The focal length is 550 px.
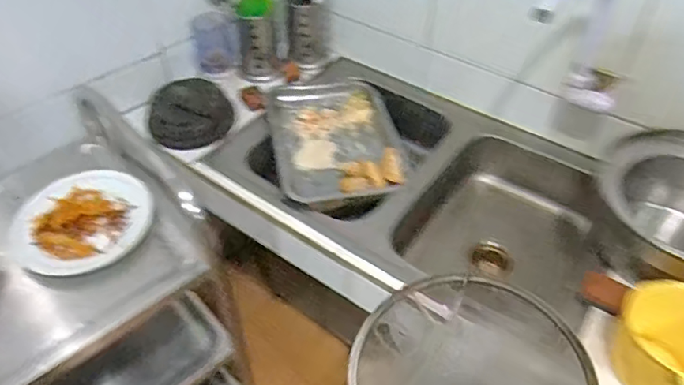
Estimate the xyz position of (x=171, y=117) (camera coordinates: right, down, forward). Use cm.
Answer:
(-34.8, -15.2, 111.5)

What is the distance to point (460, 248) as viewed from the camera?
115.4cm

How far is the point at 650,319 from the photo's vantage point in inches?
29.19

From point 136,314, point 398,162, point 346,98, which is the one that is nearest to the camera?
point 136,314

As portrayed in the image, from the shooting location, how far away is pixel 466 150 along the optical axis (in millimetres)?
1166

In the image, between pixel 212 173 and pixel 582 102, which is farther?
pixel 212 173

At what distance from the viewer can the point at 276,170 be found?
43.54 inches

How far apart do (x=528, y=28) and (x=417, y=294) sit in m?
0.652

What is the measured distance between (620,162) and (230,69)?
0.832 m

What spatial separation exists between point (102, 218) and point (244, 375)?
661 mm

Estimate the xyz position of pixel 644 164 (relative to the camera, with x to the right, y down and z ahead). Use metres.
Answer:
(0.504, -0.047, 0.911)

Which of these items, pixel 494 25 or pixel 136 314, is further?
pixel 494 25

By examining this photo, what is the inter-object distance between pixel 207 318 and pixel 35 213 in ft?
1.197

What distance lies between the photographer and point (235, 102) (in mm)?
1177

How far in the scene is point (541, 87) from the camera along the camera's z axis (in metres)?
1.068

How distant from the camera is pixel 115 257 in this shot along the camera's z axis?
885 millimetres

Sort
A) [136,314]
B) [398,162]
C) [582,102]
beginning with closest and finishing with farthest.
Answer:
[136,314], [582,102], [398,162]

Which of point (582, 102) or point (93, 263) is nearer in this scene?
point (93, 263)

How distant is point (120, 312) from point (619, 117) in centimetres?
91.6

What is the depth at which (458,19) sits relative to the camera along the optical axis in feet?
3.697

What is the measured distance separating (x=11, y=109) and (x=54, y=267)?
38.6cm

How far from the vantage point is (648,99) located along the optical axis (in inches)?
38.21

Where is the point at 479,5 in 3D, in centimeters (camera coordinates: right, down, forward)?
(27.3, -37.2, 108.9)
